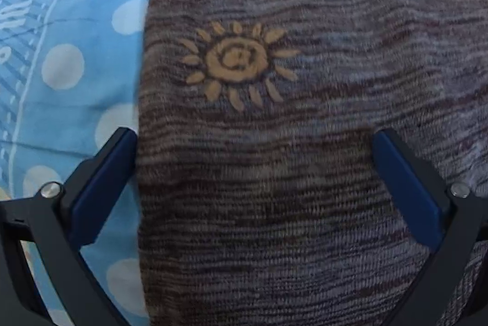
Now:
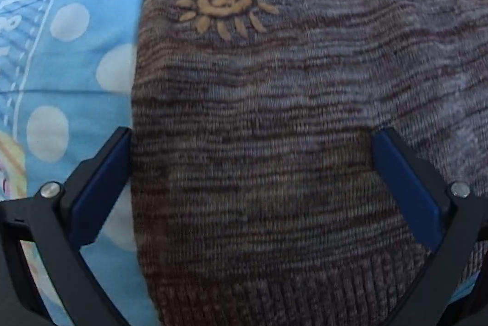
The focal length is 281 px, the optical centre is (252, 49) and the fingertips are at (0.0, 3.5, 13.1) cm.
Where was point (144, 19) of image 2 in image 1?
[146, 77]
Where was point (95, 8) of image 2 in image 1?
[90, 51]
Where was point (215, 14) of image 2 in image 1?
[226, 79]
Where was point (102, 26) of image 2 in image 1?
[99, 77]
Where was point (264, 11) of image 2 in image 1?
[282, 77]
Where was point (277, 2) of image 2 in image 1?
[296, 66]
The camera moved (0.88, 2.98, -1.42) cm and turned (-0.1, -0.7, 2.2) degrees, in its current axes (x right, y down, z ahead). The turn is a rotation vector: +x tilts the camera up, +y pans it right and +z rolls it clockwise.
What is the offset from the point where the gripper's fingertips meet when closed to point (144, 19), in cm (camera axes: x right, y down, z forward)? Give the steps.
Same point in image 1: (146, 77)
Lens distortion: small
With the camera's turn undone = (146, 77) rotated by (0.1, 0.7, -2.2) degrees = (151, 80)
Disparity in y = 80 - 19 = 61 px
Pixels from centre = 80 - 49 = 31 px
Depth = (focal length * move down - pixels from centre * move ahead) / disparity = (281 * 2.98 - 31 * (-1.42)) / 61 = (837.38 - (-44.02)) / 61 = 881.4 / 61 = 14.4 cm
Right of the camera ≈ -5.9 cm
Down from the camera ≈ -1.6 cm
From the fingertips = (right, down, depth) - fingertips = (-5.9, -1.6, 14.4) - (0.0, 3.5, 13.1) = (-5.9, -5.1, 1.3) cm
Would the fingertips close on that exact spot? no
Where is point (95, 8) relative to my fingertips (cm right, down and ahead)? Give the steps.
Same point in image 1: (90, 51)
Lens distortion: too large to triangulate
Depth by eye ≈ 15.3 cm
Right of the camera ≈ -9.7 cm
Down from the camera ≈ -2.5 cm
From the fingertips = (right, down, depth) - fingertips = (-9.7, -2.5, 15.3) - (0.0, 3.5, 13.1) = (-9.7, -6.0, 2.2) cm
Would the fingertips close on that exact spot? no
